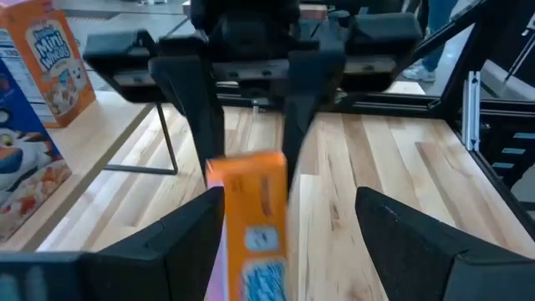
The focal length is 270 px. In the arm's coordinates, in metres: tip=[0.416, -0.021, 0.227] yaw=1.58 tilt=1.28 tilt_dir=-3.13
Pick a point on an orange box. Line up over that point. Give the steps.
Orange box: pixel (249, 272)
Going straight down, the gripper lands at: (292, 230)
Gap right in the image: about -0.019 m
Gap up in the image: about -0.012 m
Image right, in the arm's axes = (cos(yaw), sin(yaw)) = (cos(1.58), sin(1.58)) = (-0.009, 1.000)
Image up, in the arm's axes = (-sin(yaw), cos(yaw)) = (-1.000, -0.009)
Move = gap right * image right + gap up * image up = -0.019 * (-0.009, 1.000) + (-0.012) * (-1.000, -0.009) = (0.012, -0.019) m
Target = tip + move = (0.416, -0.021) + (0.012, -0.019) = (0.428, -0.040) m
Length of the move = sqrt(0.012^2 + (-0.019)^2) = 0.022 m
Lined up already (within 0.02 m)? 0.022 >= 0.02, so no
